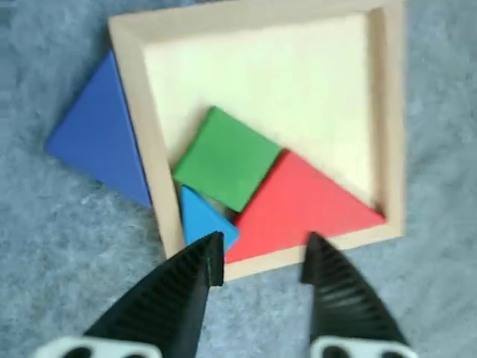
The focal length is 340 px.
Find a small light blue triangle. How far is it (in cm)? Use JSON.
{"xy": [205, 219], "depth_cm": 15.1}
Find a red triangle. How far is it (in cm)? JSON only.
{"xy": [305, 205], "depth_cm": 16.1}
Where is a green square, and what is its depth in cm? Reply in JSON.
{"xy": [227, 156], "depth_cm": 14.5}
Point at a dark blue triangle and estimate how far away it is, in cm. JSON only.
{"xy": [96, 138], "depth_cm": 13.2}
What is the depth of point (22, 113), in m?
0.132
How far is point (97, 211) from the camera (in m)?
0.148
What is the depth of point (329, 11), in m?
0.141
